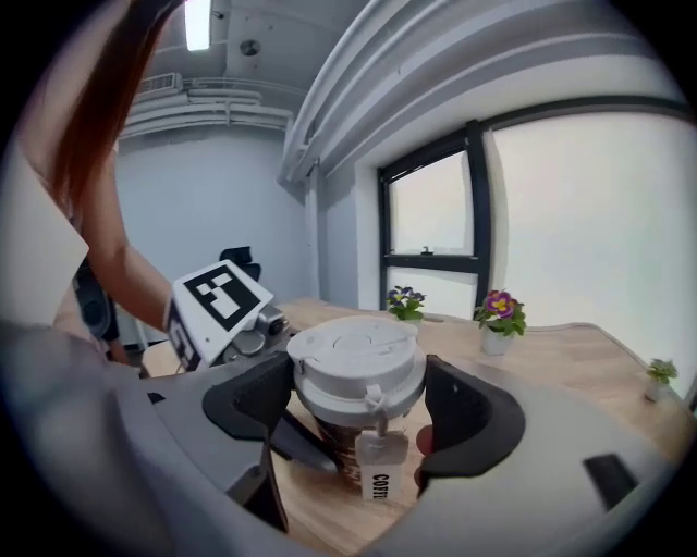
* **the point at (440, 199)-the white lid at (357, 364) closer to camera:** white lid at (357, 364)
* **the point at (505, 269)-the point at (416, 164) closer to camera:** point at (505, 269)
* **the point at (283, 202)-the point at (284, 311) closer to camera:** point at (284, 311)
